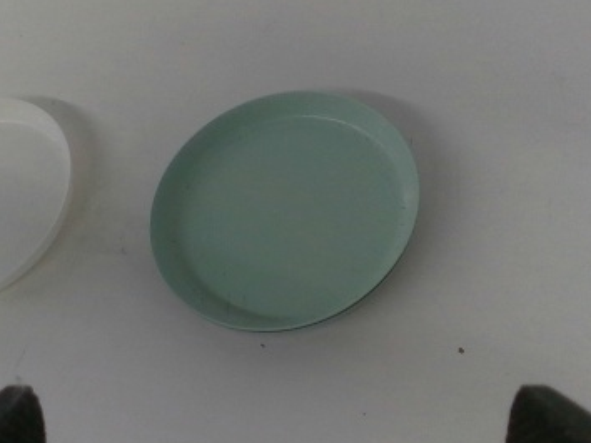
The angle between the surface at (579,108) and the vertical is 90°.
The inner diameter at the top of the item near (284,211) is 7 in.
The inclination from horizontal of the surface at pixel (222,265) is 1°.
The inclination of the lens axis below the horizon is 59°.
